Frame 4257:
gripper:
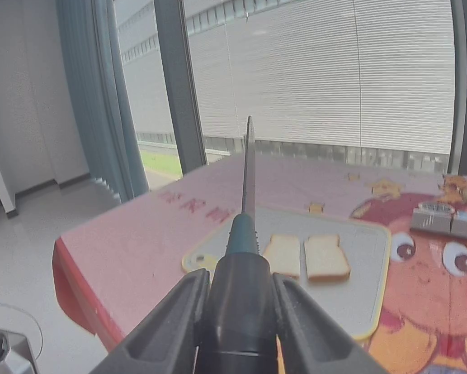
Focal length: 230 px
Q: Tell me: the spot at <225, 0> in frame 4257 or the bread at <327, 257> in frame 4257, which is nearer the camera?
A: the bread at <327, 257> in frame 4257
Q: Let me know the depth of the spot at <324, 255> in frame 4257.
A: 280 mm
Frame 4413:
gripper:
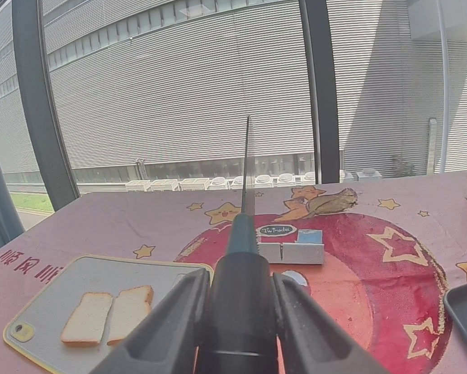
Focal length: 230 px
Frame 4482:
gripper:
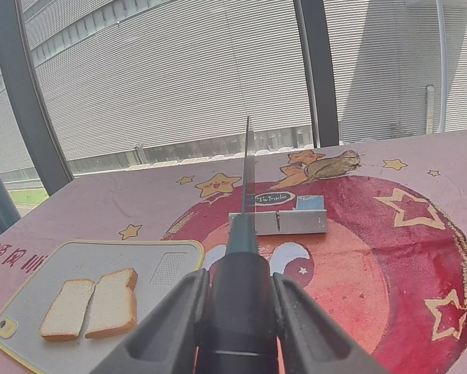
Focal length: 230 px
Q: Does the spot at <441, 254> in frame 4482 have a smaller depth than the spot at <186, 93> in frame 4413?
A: yes
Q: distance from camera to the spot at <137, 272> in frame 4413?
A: 324 mm
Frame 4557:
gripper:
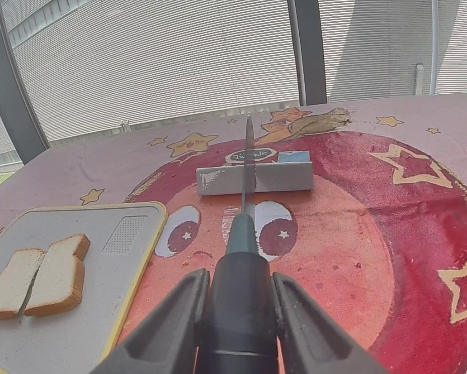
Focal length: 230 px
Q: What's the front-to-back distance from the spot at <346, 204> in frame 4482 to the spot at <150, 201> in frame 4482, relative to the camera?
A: 128 mm
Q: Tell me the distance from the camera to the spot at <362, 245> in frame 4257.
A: 298 mm
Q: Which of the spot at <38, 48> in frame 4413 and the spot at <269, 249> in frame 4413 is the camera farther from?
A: the spot at <38, 48> in frame 4413
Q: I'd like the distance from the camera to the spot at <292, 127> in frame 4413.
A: 850 mm
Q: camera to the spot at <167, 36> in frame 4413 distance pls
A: 819 mm
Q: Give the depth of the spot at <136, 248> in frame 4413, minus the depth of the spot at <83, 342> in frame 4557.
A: 259 mm
